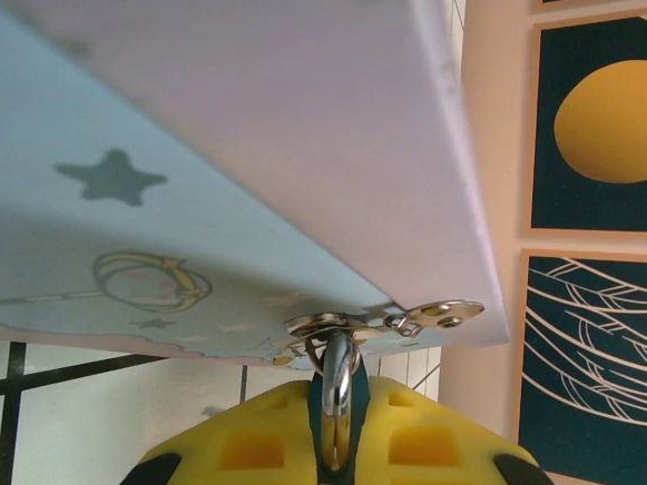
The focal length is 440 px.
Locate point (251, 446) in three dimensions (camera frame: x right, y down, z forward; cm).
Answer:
(-1.2, 3.3, 7.2)

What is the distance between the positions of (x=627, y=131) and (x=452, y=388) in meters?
0.451

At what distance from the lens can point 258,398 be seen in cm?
8.3

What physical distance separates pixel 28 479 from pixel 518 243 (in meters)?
0.659

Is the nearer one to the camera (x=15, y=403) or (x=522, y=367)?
(x=15, y=403)

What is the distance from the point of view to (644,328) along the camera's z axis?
1.915ft

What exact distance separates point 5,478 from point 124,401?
35 millimetres

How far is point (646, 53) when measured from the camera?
60.8cm

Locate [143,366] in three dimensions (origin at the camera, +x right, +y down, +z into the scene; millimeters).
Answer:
(-60, 41, 146)

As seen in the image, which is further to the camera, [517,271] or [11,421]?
[517,271]

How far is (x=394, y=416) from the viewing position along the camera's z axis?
75 millimetres

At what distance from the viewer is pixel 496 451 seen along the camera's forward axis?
2.51 inches

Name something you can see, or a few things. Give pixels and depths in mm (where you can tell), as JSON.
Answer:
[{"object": "pale blue tin", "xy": [143, 197]}, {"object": "padlock", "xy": [337, 364], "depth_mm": 72}]

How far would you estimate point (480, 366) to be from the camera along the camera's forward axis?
2.173 ft

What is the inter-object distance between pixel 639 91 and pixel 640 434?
0.471 metres

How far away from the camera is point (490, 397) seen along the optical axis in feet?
2.148

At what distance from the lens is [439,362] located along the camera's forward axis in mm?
632
